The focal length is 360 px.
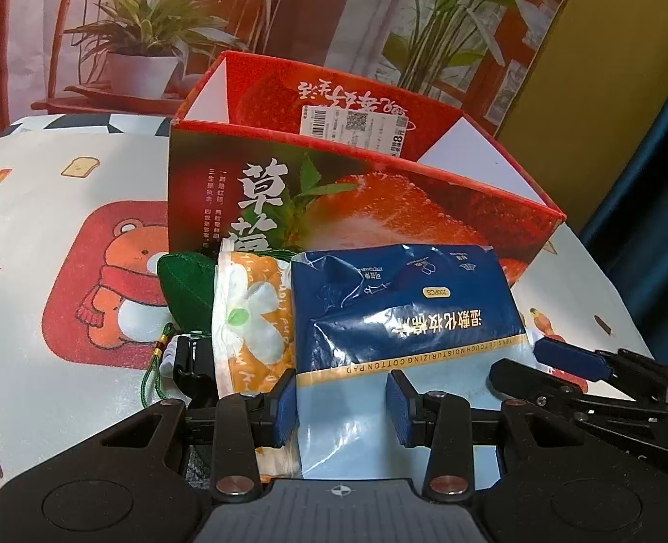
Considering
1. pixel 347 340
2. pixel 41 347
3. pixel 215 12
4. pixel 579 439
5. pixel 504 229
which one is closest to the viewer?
pixel 579 439

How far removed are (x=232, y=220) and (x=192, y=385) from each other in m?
0.116

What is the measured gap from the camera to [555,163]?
0.675m

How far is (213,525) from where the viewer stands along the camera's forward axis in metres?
0.047

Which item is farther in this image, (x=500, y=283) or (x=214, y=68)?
(x=214, y=68)

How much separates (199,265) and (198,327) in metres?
0.039

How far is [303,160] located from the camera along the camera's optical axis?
0.209 metres

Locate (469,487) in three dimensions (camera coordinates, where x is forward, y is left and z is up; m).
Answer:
(0.057, -0.026, -0.041)

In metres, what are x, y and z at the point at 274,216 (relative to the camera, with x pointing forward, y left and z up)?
(0.234, 0.039, 0.036)

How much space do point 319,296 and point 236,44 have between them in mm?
563

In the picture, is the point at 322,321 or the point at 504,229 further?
the point at 504,229

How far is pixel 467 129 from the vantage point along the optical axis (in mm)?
406

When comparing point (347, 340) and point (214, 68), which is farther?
point (214, 68)

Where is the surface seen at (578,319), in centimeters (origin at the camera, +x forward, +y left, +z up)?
(39.7, -32.0, -5.8)

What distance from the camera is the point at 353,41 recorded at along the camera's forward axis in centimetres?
55.1

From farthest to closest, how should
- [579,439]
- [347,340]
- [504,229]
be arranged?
[504,229] → [347,340] → [579,439]

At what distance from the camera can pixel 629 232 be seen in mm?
591

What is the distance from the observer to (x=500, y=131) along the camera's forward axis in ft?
2.288

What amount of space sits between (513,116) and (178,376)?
78.8 cm

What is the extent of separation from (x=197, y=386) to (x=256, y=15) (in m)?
0.593

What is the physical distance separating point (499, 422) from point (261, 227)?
0.627ft

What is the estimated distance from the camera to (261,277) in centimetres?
18.6

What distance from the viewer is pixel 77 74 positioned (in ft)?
1.570
